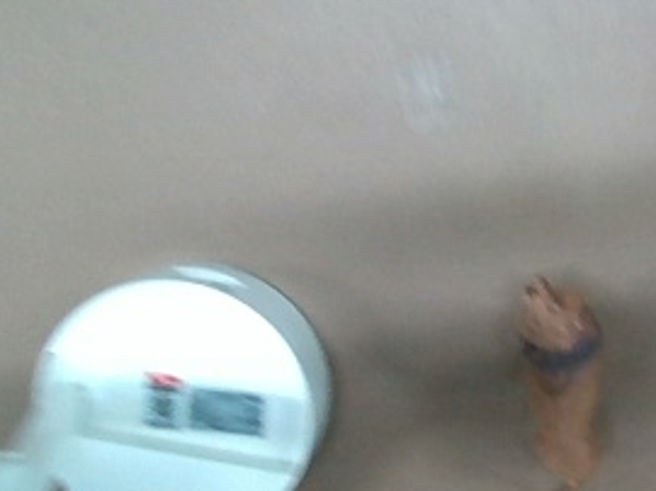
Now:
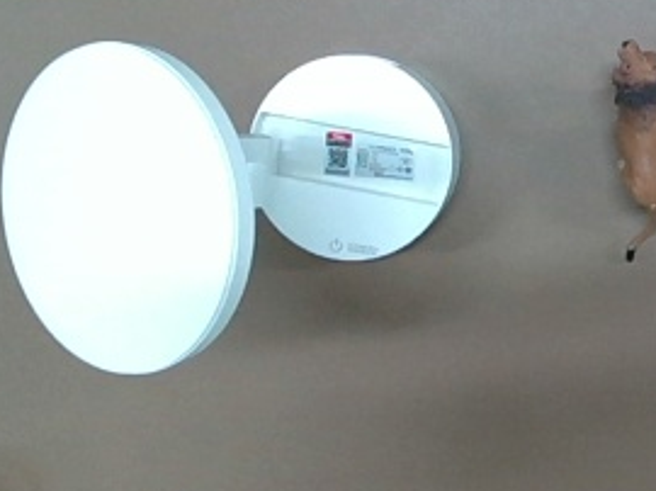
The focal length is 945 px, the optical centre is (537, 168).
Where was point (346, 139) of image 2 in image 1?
[173, 383]
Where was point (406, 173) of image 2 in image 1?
[255, 427]
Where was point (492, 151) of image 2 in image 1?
[369, 384]
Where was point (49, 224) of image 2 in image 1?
out of view
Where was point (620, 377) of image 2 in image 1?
out of view
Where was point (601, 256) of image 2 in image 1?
out of view
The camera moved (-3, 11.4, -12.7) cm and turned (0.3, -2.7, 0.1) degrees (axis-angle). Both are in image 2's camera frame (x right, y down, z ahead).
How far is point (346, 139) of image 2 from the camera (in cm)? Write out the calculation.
Match in image 1: (173, 383)
Lens distortion: small
Without the rotation = (173, 383) rotated by (-0.3, 2.7, -0.1) degrees = (223, 385)
Disparity in y = 385 - 139 = 246 px
Pixels from centre = 385 - 168 = 217 px
Depth = (focal length · move down - pixels from centre · move ahead) / disparity = (945 · 11.4 - 217 · (-12.7)) / 246 = (10773 - (-2755.9)) / 246 = 13528.9 / 246 = 55.0 cm
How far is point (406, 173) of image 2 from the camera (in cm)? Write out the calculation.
Match in image 1: (255, 427)
Lens distortion: small
Without the rotation = (255, 427) rotated by (-0.3, 2.7, -0.1) degrees = (303, 429)
Disparity in y = 429 - 173 = 256 px
Pixels from centre = 429 - 168 = 261 px
Depth = (focal length · move down - pixels from centre · move ahead) / disparity = (945 · 11.4 - 261 · (-12.7)) / 256 = (10773 - (-3314.7)) / 256 = 14087.7 / 256 = 55.0 cm
